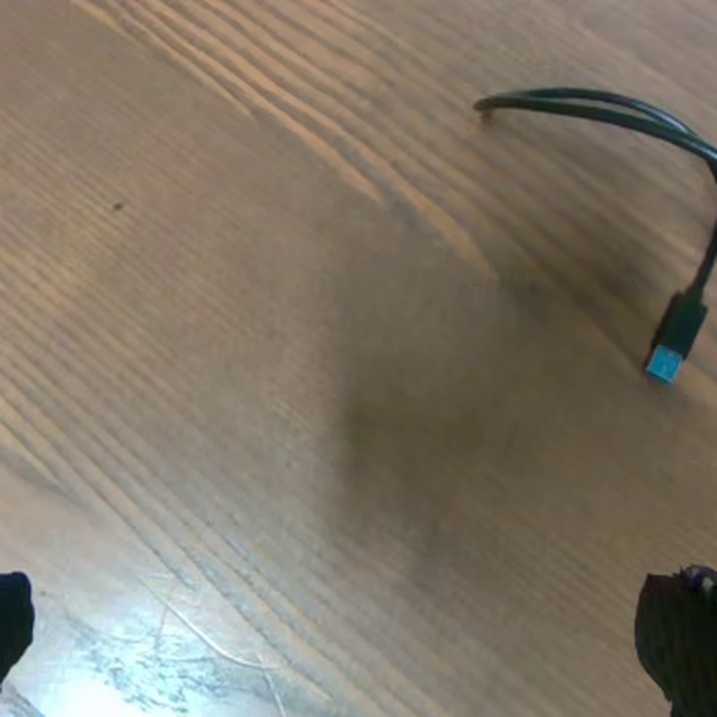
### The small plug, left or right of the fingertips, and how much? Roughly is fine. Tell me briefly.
Best guess: 15 cm to the right.

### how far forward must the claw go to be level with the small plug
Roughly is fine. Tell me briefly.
Around 20 cm forward.

